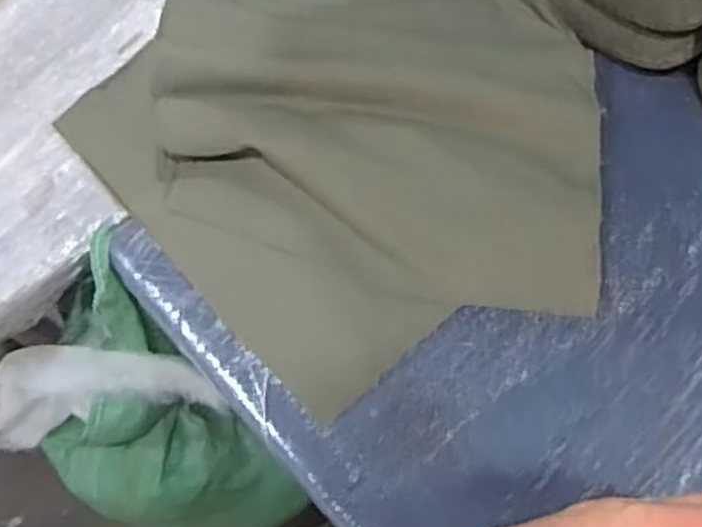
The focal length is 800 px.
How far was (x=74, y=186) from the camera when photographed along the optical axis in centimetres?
91.9

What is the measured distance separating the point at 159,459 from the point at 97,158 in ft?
1.38

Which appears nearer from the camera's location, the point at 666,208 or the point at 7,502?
the point at 666,208

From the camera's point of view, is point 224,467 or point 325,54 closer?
point 325,54

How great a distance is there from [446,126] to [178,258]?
1.065ft

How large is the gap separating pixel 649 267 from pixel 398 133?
12.12 inches

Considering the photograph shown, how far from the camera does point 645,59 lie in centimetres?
90.5

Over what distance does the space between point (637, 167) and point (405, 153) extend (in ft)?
0.86

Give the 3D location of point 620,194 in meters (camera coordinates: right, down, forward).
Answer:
(0.298, -0.076, 0.877)

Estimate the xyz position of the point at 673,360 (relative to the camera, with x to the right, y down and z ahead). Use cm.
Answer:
(33.4, 10.0, 81.5)

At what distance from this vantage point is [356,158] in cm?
86.2

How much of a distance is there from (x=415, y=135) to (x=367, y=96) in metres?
0.07

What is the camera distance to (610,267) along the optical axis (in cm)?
85.1

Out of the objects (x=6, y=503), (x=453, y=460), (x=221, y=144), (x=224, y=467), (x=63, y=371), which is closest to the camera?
(x=453, y=460)

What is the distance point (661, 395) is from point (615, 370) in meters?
0.05

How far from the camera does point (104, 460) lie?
111.1 cm

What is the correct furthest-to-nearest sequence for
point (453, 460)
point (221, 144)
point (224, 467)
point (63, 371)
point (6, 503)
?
point (6, 503) > point (224, 467) > point (63, 371) > point (221, 144) > point (453, 460)

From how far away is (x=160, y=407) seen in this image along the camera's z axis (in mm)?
961

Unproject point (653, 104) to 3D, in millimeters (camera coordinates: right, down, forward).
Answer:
(347, -182, 909)

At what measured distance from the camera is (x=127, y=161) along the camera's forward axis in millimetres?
917

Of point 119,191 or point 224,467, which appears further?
point 224,467

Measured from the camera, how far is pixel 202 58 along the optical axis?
902mm

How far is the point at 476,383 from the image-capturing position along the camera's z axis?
2.669 ft
